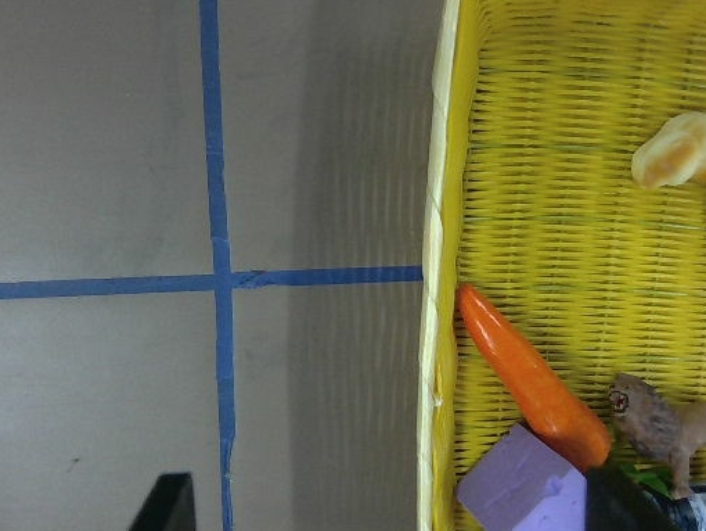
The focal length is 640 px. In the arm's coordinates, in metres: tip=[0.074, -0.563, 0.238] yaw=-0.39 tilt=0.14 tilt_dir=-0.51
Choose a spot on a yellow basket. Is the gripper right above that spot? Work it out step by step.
Yellow basket: pixel (576, 43)
Spot straight below the gripper: (307, 303)
Gap right in the picture ≈ 0.163 m
Gap up in the picture ≈ 0.150 m
Picture right, in the arm's axes = (cos(yaw), sin(yaw)) = (cos(-0.39), sin(-0.39)) = (0.925, -0.380)
Picture up, in the arm's axes = (-sin(yaw), cos(yaw)) = (0.380, 0.925)
Move = gap right * picture right + gap up * picture up = 0.163 * (0.925, -0.380) + 0.150 * (0.380, 0.925) = (0.208, 0.077) m
Goal = tip + move = (0.074, -0.563) + (0.208, 0.077) = (0.282, -0.486) m
Length of the move = sqrt(0.208^2 + 0.077^2) = 0.222 m
Lined up (within 0.02 m)? 0.222 >= 0.02, so no
